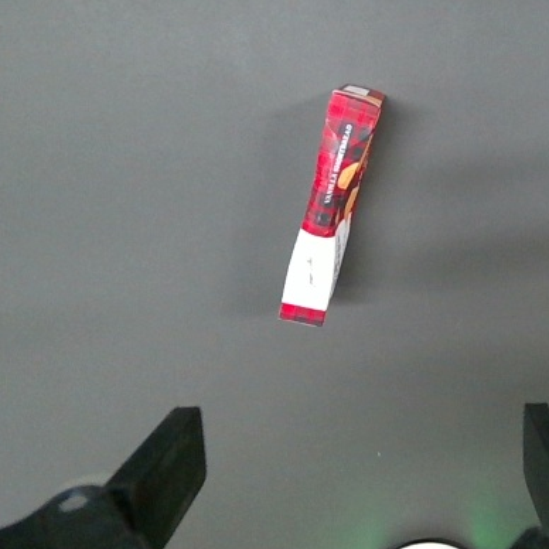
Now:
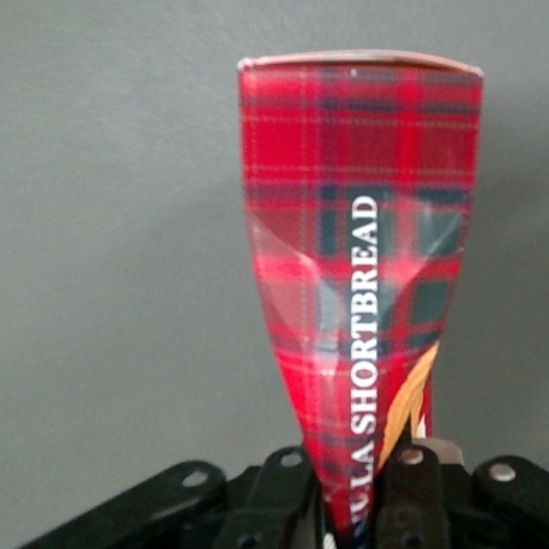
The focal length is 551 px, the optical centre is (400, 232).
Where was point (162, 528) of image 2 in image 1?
on the gripper
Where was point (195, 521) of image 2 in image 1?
on the gripper
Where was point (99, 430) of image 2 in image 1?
[188, 207]
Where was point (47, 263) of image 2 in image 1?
[187, 114]
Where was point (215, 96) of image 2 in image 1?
[293, 54]
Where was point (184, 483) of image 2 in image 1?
on the gripper
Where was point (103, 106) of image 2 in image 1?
[238, 44]
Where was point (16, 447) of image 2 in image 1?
[143, 204]
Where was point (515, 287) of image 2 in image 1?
[416, 188]
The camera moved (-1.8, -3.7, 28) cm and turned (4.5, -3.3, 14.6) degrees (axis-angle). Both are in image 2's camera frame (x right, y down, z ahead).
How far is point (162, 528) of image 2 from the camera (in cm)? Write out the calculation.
In image 1: it moves with the camera, so can't triangulate
Depth by eye ≈ 9.7 cm
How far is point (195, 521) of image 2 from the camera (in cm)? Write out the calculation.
In image 1: it moves with the camera, so can't triangulate
Depth by eye ≈ 10.3 cm
